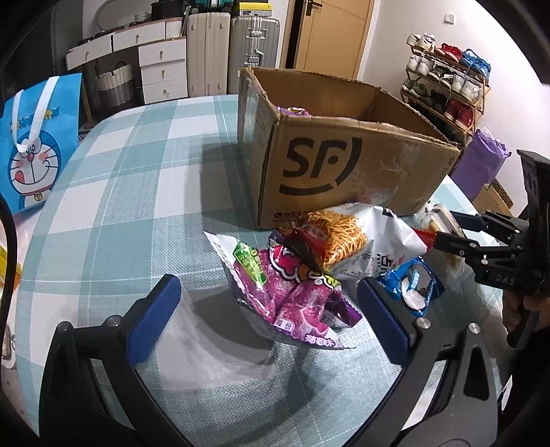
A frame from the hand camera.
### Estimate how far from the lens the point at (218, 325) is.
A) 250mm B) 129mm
B) 129mm

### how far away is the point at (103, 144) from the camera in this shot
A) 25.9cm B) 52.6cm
A) 25.9cm

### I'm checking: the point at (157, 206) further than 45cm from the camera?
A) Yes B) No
B) No

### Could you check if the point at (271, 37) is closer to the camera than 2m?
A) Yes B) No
A) Yes

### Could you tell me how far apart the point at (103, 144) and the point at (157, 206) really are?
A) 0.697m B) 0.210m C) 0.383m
B) 0.210m

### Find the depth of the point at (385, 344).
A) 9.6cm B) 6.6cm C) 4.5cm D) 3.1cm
B) 6.6cm

